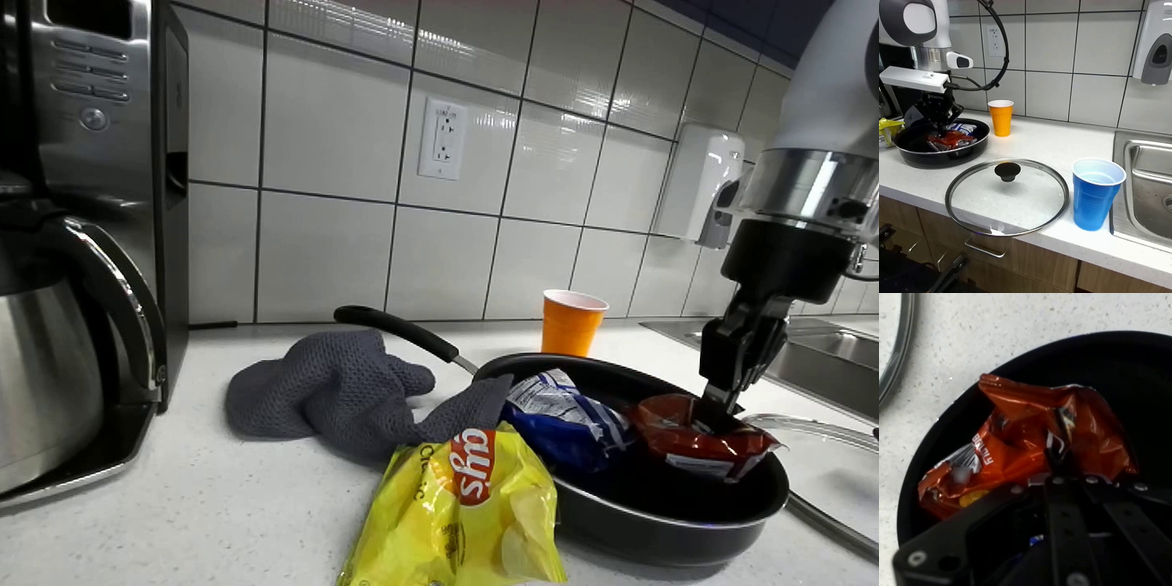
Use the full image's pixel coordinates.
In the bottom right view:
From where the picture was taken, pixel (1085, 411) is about 15cm away.
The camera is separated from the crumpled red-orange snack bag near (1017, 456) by 16cm.
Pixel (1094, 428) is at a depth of 15cm.
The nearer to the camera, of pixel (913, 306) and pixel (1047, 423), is pixel (1047, 423).
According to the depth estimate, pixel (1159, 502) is 11cm from the camera.
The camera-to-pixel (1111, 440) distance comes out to 16cm.
